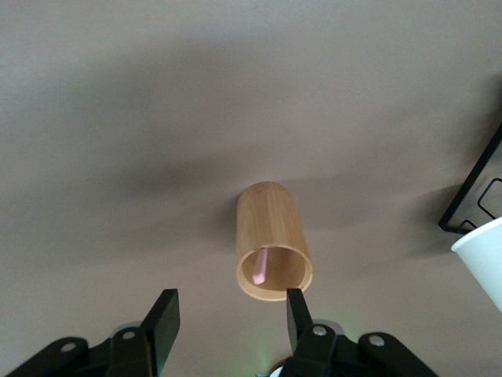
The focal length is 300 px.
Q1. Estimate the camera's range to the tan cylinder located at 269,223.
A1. 32.2 centimeters.

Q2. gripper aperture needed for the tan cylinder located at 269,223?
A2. 7.4 centimeters.

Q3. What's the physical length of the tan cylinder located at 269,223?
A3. 14.4 centimeters.

